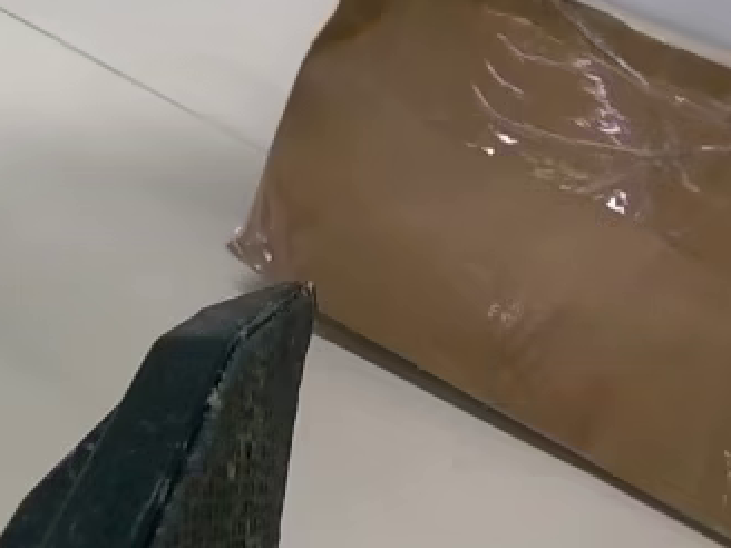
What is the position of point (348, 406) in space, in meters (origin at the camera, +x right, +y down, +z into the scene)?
(-0.004, 0.042, 0.287)

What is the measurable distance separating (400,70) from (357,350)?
3.83 inches

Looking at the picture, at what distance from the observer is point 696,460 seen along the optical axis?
260 millimetres

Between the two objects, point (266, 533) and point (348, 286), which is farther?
point (348, 286)

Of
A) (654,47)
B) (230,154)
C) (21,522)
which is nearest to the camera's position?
(21,522)

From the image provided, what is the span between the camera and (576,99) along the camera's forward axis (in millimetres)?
272

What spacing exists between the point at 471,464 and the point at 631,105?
122mm

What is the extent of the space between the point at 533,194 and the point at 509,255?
0.83 inches

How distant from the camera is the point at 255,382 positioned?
0.083 m

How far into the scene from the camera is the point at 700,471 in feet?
0.852

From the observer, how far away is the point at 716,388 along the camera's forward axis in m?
0.260

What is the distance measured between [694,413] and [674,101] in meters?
0.096

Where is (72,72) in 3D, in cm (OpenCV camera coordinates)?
(-14.3, -10.0, 44.9)

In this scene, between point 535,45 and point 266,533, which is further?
point 535,45

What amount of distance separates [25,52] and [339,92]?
0.235 metres

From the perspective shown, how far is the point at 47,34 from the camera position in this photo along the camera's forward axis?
48.0 cm

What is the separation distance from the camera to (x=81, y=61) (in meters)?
0.461

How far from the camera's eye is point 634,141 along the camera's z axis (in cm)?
26.5

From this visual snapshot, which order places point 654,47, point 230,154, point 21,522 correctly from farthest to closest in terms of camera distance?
point 230,154, point 654,47, point 21,522

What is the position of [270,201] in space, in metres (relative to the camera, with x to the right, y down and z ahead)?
(-0.032, -0.026, 0.314)

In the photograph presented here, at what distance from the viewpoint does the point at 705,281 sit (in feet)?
0.857

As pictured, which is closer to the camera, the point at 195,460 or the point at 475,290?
the point at 195,460

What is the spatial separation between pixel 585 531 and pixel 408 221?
11.2 centimetres
